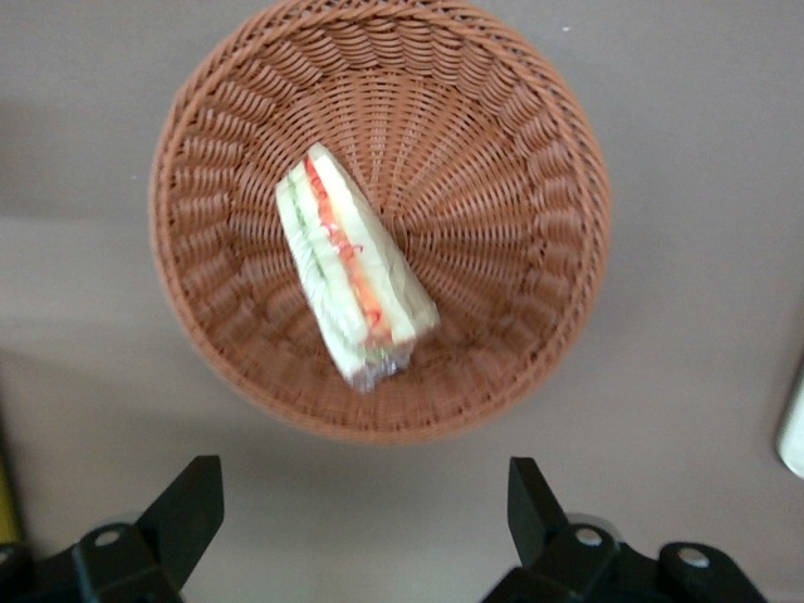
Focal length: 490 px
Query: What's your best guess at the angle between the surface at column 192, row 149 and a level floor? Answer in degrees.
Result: Approximately 56 deg.
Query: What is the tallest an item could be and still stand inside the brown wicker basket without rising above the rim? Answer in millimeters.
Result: Approximately 44 mm.
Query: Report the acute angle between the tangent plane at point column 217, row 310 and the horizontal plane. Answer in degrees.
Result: Approximately 56 deg.
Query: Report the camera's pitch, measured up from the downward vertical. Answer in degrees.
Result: Approximately 18 deg.
